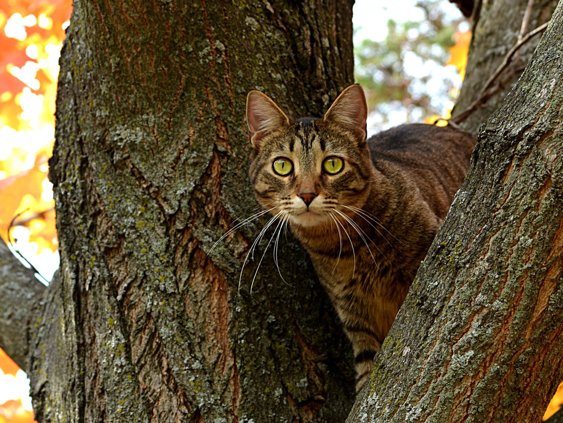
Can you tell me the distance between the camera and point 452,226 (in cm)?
151

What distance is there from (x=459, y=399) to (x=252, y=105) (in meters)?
1.30

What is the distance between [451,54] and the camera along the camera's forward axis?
6025mm

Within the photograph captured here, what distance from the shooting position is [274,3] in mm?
2334

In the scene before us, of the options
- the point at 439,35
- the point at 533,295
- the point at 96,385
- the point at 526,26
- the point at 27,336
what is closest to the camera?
the point at 533,295

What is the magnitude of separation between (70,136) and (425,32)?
9.47m

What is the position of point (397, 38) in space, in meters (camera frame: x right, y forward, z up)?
(2.10, 10.35, 3.15)

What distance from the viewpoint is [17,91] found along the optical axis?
164 inches

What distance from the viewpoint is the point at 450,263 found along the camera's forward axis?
147 centimetres

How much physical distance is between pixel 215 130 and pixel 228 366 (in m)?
0.86

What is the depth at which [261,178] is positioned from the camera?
231 centimetres

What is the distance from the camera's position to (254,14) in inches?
89.3

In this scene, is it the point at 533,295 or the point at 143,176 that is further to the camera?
the point at 143,176

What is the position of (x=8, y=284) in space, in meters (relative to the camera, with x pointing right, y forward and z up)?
(-1.24, 2.56, -0.33)

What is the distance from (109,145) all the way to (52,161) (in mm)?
326

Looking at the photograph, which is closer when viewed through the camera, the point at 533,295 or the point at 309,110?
the point at 533,295

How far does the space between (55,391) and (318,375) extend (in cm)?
100

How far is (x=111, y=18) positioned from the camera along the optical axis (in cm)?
205

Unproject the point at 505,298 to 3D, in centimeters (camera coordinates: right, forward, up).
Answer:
(53, 136, -21)

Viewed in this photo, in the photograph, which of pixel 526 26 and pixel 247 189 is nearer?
pixel 247 189

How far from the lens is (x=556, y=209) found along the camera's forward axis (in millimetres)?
1330

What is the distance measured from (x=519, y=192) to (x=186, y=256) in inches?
44.8

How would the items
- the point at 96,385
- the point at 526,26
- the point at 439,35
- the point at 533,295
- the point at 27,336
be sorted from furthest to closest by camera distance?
the point at 439,35
the point at 526,26
the point at 27,336
the point at 96,385
the point at 533,295
